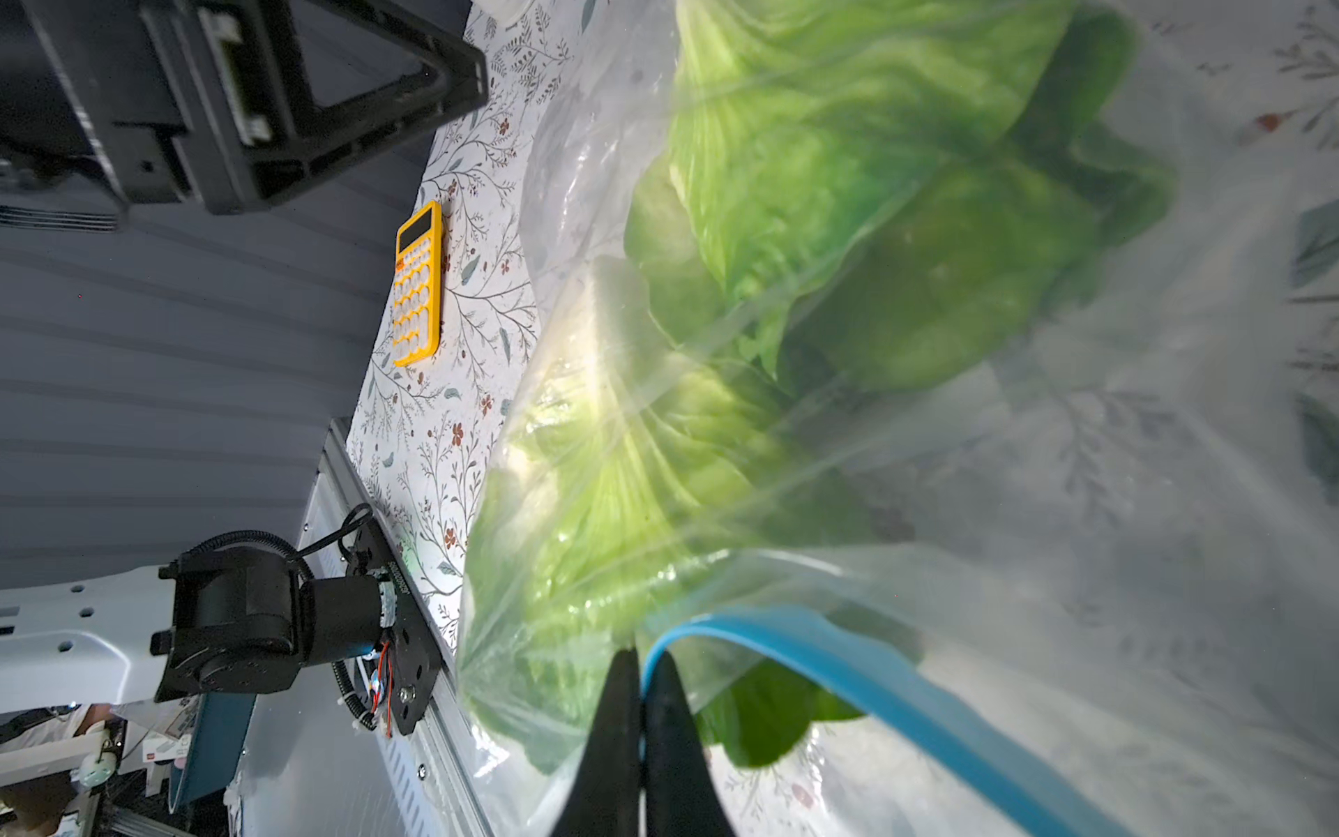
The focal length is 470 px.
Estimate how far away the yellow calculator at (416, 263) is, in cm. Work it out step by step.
Real size ≈ 14.3 cm
Edges: (414, 361), (418, 210)
Size in pixels = sqrt((418 - 414)^2 + (361 - 210)^2) = 151 px
Distance from the camera = focal length * real size / size in pixels = 470 * 14.3 / 151 = 44.5 cm
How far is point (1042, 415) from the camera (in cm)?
14.4
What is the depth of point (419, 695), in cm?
35.4
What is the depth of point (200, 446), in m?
0.536
